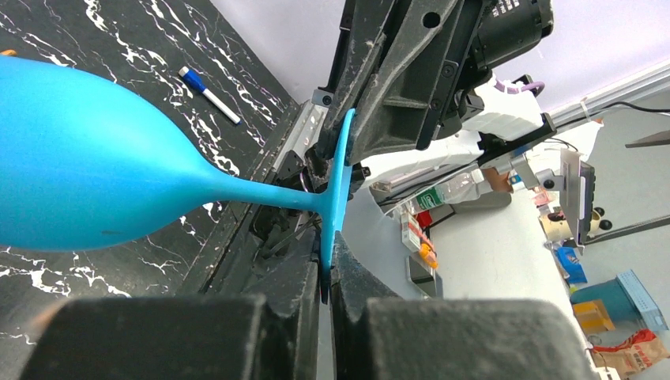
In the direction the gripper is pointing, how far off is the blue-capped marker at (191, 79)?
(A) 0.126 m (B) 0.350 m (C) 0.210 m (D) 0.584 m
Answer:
B
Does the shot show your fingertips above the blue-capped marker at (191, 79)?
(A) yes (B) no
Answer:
B
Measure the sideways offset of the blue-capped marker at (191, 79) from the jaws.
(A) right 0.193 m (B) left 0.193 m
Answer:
B
